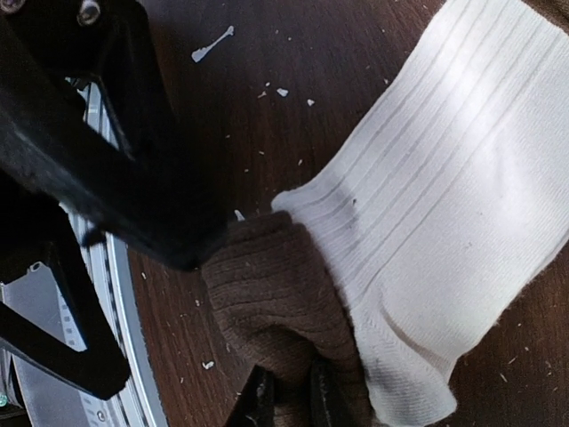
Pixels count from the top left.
Q1. Compare the depth of pixel column 100, row 130 and the brown sock near column 268, row 303; which is closer to the camera?
A) pixel column 100, row 130
B) the brown sock near column 268, row 303
A1. B) the brown sock near column 268, row 303

Q2. depth of pixel column 429, row 139
A) 9.1 cm
B) 5.6 cm
A2. A) 9.1 cm

Q3. At what distance from the camera does pixel column 420, row 181 appear?
A) 16.9 cm
B) 9.1 cm
A3. B) 9.1 cm

